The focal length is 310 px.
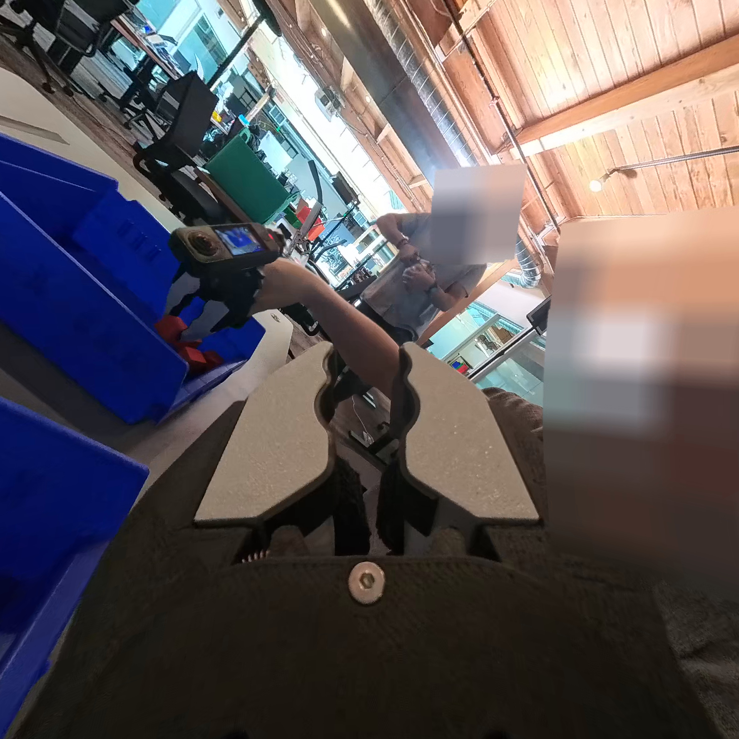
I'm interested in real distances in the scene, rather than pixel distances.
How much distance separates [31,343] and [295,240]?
1.83 m

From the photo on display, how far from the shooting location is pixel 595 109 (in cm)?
249.7

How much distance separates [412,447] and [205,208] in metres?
2.54

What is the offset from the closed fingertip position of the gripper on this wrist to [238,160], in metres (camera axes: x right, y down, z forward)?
(-0.735, -1.161, 1.591)

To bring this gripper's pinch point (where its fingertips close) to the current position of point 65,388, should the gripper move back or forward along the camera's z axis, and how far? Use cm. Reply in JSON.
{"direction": "forward", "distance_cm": 14.2}

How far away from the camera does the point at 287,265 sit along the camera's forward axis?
41.5 centimetres

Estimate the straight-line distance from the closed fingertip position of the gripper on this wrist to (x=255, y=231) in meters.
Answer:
0.28

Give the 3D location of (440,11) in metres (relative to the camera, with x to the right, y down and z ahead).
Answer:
(0.695, -3.526, 3.053)

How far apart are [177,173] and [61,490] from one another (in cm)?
256.1

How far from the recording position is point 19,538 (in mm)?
175

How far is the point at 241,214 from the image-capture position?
5.756 feet

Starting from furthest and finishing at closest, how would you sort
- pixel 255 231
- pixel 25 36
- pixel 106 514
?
pixel 25 36 → pixel 255 231 → pixel 106 514

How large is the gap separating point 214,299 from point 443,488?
1.301 feet

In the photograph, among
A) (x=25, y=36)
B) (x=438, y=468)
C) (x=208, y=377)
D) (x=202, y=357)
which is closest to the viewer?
(x=438, y=468)

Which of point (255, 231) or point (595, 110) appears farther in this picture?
point (595, 110)

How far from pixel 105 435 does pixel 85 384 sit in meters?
0.06

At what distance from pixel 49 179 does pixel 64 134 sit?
0.45 meters

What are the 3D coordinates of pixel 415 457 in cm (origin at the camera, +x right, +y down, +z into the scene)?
(1.1, 2.1, 7.5)

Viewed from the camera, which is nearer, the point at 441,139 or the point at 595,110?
the point at 595,110

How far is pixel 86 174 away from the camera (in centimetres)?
38.7

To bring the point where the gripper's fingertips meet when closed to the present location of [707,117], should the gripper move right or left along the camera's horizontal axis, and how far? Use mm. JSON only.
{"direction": "right", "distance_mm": 2324}

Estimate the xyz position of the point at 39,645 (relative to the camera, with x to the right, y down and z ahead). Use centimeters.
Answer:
(-15.2, 12.7, 14.3)

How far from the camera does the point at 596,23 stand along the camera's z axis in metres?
2.26

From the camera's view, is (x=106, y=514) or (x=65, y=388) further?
(x=65, y=388)

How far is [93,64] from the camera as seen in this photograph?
410.9cm

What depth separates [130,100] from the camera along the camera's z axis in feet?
12.62

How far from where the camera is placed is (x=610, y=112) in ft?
7.65
